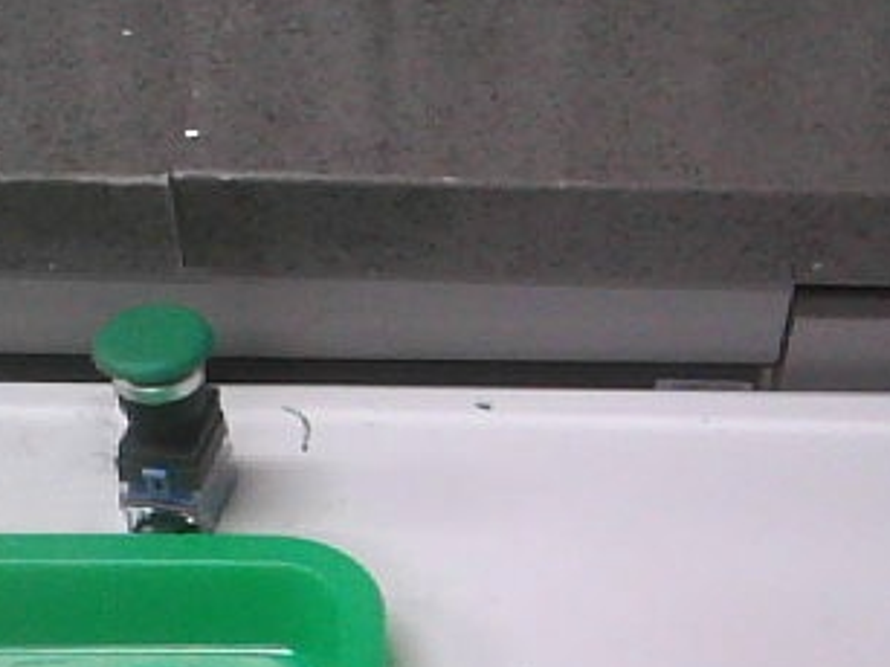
<question>Hit the green button at [152, 346] from its left side, as seen in the image: would it move toward the picture's middle?</question>
<answer>yes</answer>
<question>If the image were rotated by four quarter turns, would the green button at [152, 346] sit on the right or left?</question>
<answer>left</answer>
